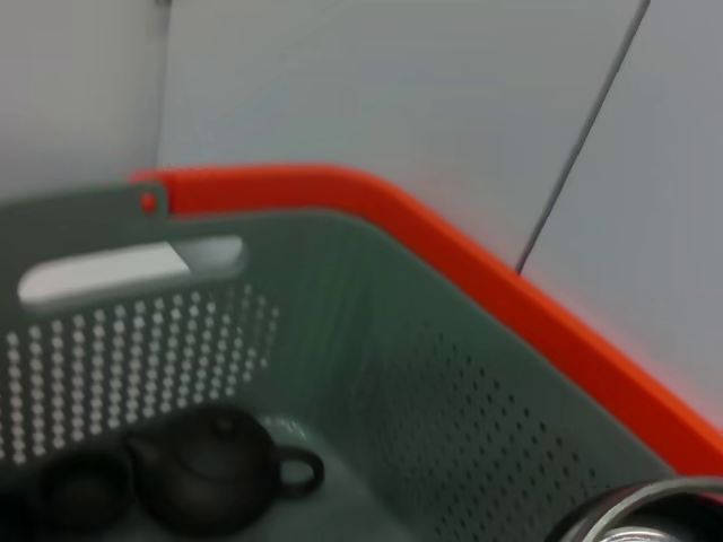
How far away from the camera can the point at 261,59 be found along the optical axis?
1.749 ft

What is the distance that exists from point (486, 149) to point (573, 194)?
0.062 metres

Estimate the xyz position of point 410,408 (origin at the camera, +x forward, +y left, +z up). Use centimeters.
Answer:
(42.0, -2.6, -8.2)

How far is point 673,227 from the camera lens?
0.322 meters

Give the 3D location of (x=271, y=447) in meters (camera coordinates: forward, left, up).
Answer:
(0.409, 0.057, -0.103)

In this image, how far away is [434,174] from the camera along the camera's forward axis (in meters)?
0.429

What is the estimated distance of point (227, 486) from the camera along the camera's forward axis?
37.6 centimetres

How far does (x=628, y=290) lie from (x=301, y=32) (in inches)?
11.91

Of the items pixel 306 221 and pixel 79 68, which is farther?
pixel 79 68

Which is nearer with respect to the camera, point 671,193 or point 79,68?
point 671,193

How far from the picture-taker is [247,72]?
0.540m

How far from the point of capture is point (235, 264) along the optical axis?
38.5 cm

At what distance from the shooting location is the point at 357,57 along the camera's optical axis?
1.523 feet

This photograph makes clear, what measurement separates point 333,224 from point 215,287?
0.078m

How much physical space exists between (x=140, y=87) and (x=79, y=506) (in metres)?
0.389

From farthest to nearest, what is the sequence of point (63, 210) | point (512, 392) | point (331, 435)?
point (331, 435) > point (512, 392) > point (63, 210)

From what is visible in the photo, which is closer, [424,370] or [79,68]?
[424,370]

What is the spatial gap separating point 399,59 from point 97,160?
34.4 cm

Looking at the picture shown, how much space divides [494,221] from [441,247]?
0.041 m

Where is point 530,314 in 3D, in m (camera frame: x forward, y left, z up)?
(0.344, -0.081, -0.020)

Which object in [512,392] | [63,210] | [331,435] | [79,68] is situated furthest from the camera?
[79,68]

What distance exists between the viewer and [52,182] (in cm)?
63.8

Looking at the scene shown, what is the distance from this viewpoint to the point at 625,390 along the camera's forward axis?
0.317m
